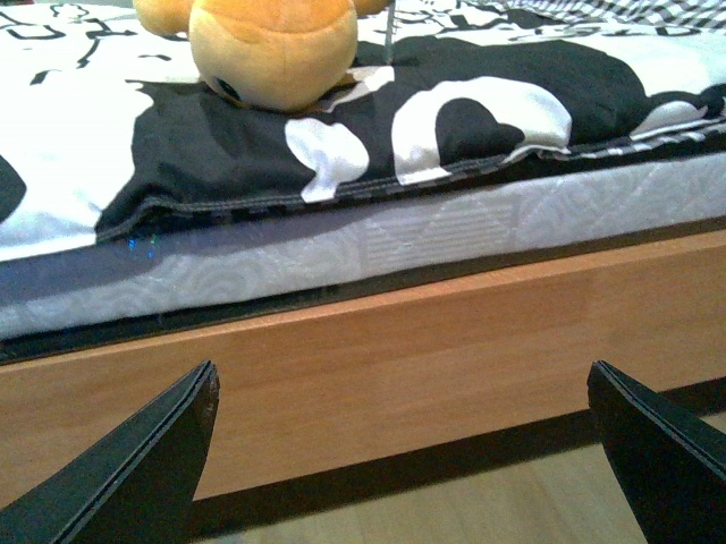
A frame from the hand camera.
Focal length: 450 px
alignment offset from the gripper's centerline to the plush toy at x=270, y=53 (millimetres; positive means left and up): [+58, +53]
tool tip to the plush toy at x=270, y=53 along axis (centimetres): 19
